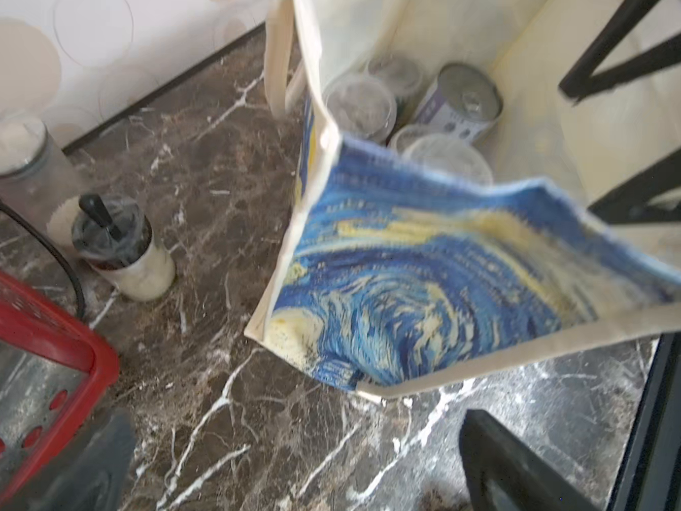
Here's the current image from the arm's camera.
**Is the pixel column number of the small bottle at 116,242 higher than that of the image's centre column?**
no

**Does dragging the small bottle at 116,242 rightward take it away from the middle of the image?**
no

